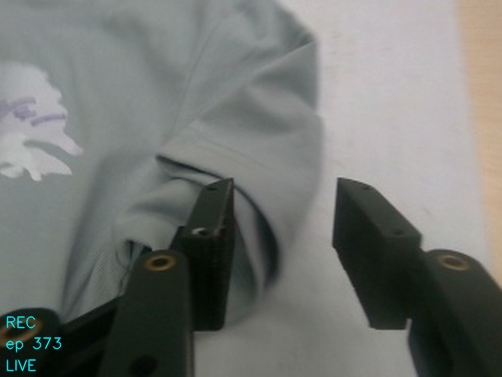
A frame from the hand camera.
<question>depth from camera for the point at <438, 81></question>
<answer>17.8 cm</answer>
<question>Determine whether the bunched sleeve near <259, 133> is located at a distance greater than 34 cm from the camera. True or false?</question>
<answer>false</answer>
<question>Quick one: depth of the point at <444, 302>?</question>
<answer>5.8 cm</answer>
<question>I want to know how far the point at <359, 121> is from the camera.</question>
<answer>16.6 cm</answer>
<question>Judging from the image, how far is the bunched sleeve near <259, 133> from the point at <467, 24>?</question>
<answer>18.1 cm</answer>
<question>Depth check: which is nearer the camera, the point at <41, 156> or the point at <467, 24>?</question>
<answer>the point at <41, 156></answer>
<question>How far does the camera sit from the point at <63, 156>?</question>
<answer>16.3 cm</answer>
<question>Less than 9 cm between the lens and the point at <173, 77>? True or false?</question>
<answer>false</answer>
